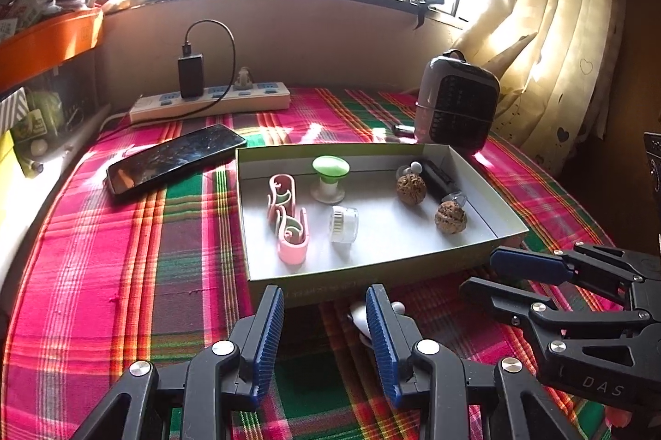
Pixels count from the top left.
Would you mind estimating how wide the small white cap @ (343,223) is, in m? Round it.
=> 0.02 meters
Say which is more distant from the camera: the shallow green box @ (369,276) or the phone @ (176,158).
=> The phone
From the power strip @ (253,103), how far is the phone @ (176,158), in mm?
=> 176 millimeters
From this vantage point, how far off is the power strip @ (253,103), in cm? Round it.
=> 40 centimeters
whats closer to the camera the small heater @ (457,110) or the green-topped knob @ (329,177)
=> The green-topped knob
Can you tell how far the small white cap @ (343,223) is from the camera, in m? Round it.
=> 0.20 meters
